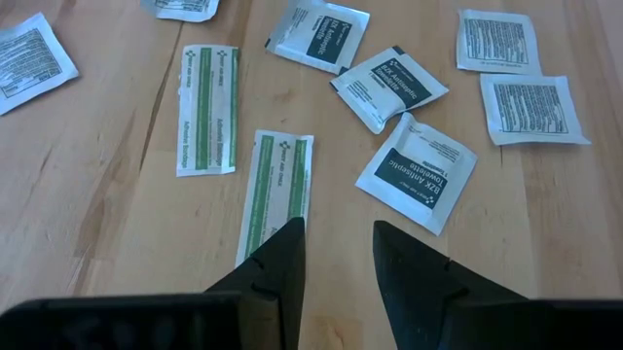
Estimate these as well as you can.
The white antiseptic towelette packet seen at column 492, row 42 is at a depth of 21 centimetres.
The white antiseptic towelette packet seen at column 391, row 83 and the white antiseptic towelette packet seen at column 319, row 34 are 6 centimetres apart.
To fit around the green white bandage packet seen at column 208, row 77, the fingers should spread 3 centimetres.
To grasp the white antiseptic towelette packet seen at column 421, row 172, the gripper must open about 5 centimetres.
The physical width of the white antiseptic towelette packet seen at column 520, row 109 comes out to 6 centimetres.
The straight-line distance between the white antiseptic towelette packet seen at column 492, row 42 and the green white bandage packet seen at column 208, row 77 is 19 centimetres.
